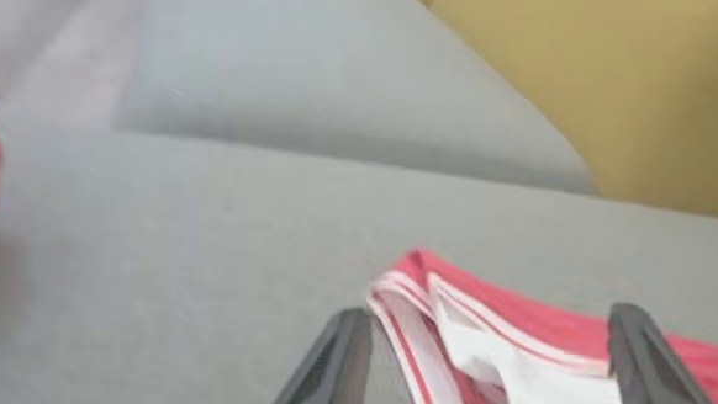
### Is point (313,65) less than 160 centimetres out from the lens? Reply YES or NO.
YES

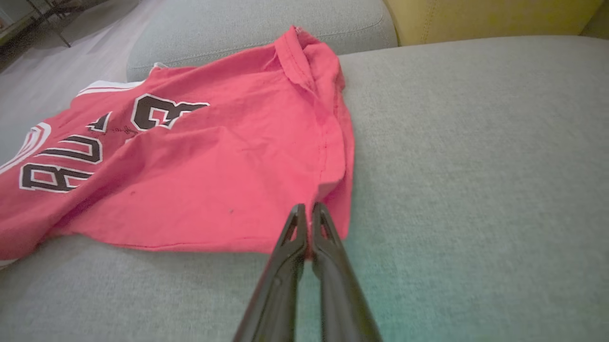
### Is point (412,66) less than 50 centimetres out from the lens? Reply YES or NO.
YES

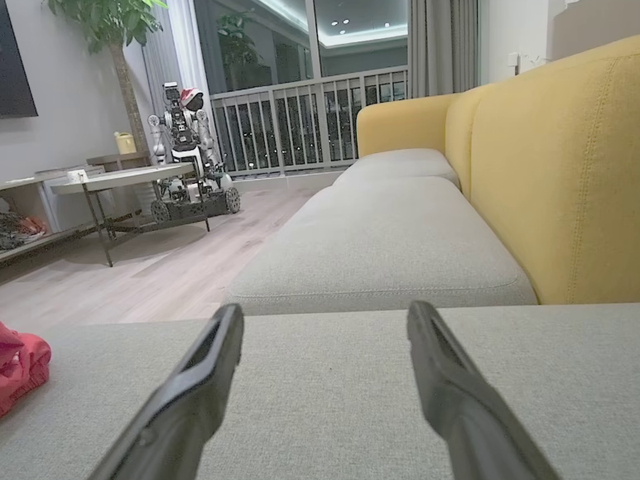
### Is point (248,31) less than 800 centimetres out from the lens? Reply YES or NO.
YES

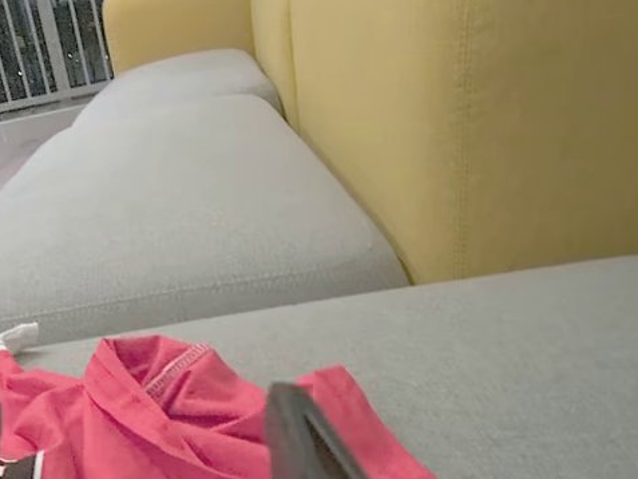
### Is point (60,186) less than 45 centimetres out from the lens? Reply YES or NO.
NO

